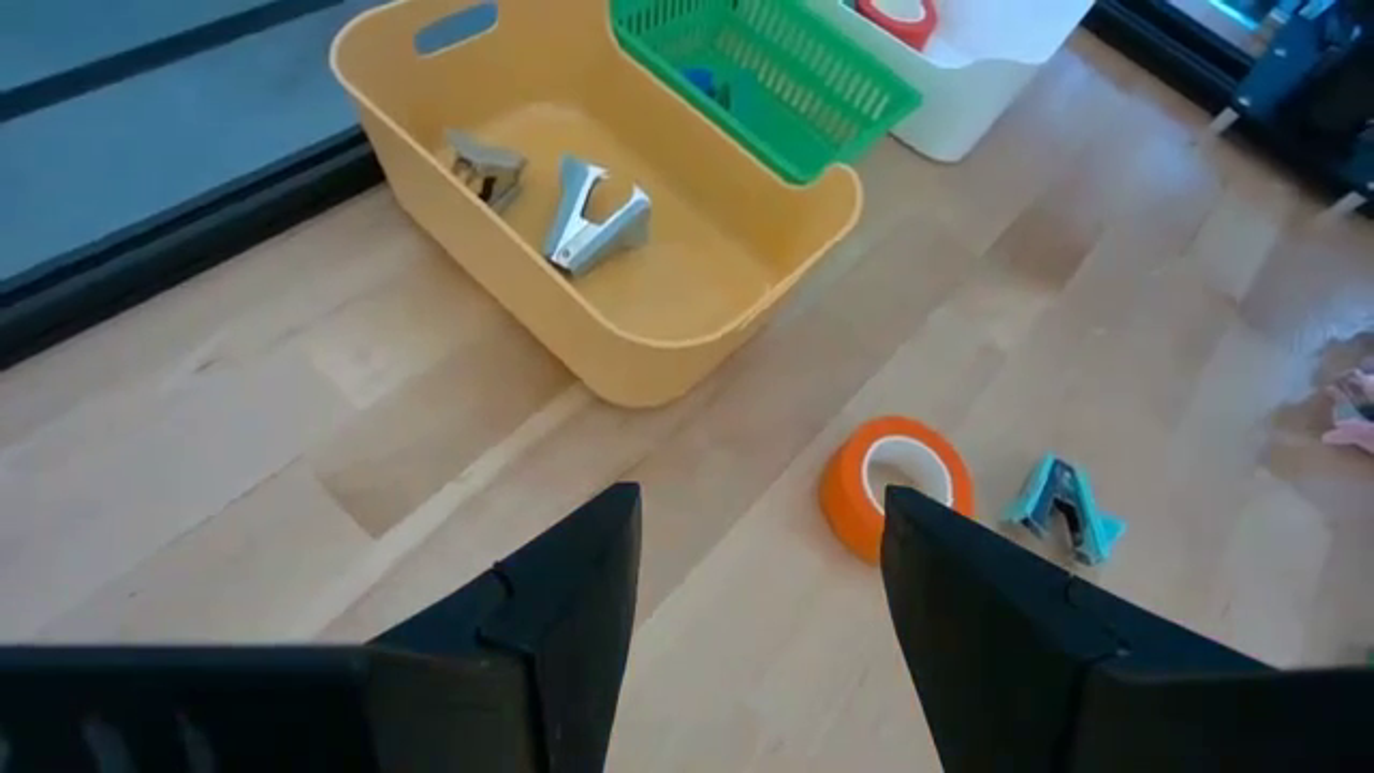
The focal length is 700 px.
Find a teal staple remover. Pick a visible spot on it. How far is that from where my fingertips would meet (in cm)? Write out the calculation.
Where the fingertips would meet: at (758, 515), depth ≈ 11.0 cm
Teal staple remover: at (1068, 509), depth ≈ 32.4 cm
Ahead = object depth - fingertip depth = 32.4 - 11.0 = 21.4 cm
Right of the fingertips ≈ 16.6 cm
Down from the fingertips ≈ 3.6 cm
Total distance = √(ahead² + right² + down²) = √(21.4² + 16.6² + 3.6²) = 27.3 cm
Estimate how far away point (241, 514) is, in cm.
25.7
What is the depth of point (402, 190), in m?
0.306
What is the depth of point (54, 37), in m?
1.384
